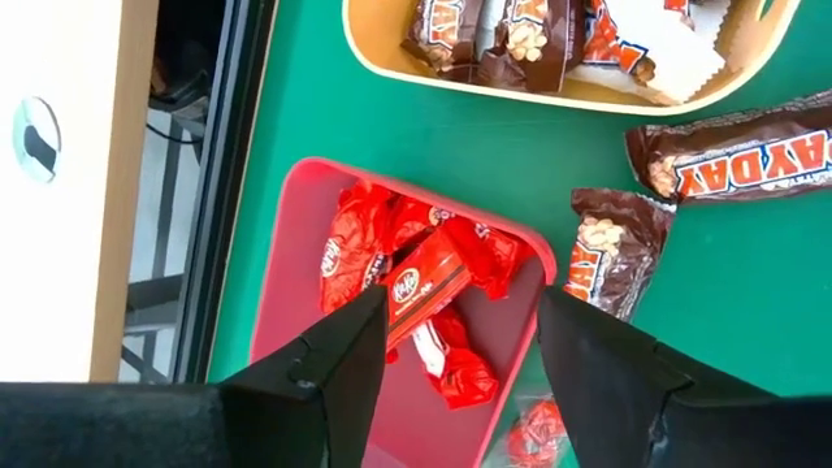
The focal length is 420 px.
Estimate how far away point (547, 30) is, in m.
0.16
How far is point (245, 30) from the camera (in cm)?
26.4
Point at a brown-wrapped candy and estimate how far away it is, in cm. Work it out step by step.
Pixel: (536, 52)
Edge pixels: (495, 46), (583, 46)
Span in pixels = 583 - 495 = 88 px
Real span ~ 3.4 cm
Distance = focal length * real span / span in pixels = 420 * 3.4 / 88 = 16.2 cm
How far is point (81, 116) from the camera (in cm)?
33.5
